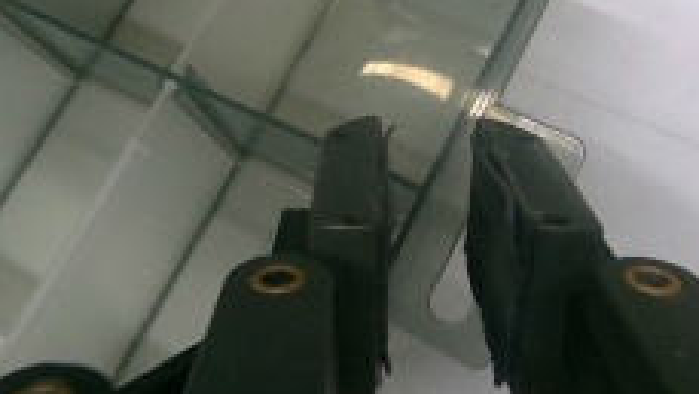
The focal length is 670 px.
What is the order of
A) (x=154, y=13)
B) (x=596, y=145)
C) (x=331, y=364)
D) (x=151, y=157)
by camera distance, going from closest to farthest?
(x=331, y=364) < (x=151, y=157) < (x=596, y=145) < (x=154, y=13)

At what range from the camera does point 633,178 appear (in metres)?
0.140

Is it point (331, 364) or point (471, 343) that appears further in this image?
point (471, 343)

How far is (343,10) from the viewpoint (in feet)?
0.521

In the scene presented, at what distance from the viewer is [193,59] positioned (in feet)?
0.384

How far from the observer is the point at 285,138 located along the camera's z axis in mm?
112

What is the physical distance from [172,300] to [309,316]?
0.299 feet

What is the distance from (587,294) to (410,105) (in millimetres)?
84

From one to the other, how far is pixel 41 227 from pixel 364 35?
0.288 feet

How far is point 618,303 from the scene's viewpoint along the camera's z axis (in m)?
0.067

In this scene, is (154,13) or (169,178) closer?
(169,178)

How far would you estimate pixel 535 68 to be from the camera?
0.149 m

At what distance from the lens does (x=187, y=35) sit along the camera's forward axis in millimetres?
164

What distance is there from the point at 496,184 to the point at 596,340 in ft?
0.078

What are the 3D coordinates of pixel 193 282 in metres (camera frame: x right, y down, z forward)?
(-0.034, 0.019, 0.148)

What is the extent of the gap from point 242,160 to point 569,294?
90 mm

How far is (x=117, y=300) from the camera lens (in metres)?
0.132

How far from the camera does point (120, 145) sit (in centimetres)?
15.9

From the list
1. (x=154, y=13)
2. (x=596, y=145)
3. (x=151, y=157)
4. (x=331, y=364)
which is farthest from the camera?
(x=154, y=13)

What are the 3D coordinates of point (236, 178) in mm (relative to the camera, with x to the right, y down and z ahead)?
(-25, -4, 150)

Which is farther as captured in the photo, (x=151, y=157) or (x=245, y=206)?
(x=245, y=206)

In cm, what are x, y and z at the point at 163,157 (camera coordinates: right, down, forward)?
(-3.4, -0.7, 12.2)

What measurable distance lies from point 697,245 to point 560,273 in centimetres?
7.6
